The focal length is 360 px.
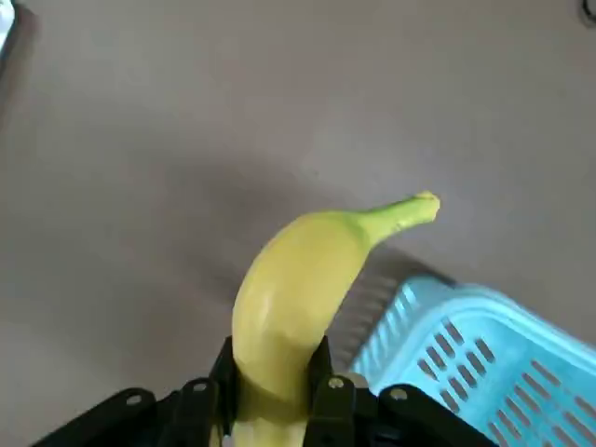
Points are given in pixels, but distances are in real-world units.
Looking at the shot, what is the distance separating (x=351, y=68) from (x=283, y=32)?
85mm

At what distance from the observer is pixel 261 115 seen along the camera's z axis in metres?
0.407

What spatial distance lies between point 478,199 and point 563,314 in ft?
0.528

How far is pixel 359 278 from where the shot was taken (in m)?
0.415

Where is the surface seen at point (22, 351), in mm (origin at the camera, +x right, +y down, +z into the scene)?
(-353, 162, 457)

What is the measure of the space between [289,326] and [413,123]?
1.096ft

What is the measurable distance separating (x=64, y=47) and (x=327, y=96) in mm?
312

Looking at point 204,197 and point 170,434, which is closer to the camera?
point 170,434

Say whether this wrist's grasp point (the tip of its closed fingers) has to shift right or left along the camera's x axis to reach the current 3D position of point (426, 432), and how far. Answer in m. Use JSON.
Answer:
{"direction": "right", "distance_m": 0.040}

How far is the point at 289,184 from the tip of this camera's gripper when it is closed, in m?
0.275

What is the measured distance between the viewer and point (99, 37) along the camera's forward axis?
16.28 inches

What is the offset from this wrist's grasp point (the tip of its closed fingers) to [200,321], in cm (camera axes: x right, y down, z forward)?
(-11.0, 6.2, 27.9)

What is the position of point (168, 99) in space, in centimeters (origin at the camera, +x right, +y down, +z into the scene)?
(-15.1, -14.5, 41.4)

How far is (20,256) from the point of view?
446 mm

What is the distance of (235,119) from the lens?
1.344ft

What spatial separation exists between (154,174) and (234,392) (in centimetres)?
35.3

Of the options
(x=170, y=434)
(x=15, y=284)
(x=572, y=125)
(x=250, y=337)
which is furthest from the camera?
(x=15, y=284)

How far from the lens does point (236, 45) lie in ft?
1.319

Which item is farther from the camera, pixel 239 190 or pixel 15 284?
pixel 15 284

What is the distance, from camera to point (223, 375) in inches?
4.65

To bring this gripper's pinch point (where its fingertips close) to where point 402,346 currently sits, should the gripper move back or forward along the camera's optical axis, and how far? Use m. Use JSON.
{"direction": "forward", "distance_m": 0.107}

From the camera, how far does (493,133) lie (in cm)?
38.8

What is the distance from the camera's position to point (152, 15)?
0.406 meters

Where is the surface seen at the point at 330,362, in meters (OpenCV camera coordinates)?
(0.011, 0.048, 0.126)

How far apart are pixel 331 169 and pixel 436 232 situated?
13.7cm

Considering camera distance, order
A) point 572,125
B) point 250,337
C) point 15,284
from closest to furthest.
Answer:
point 250,337 → point 572,125 → point 15,284
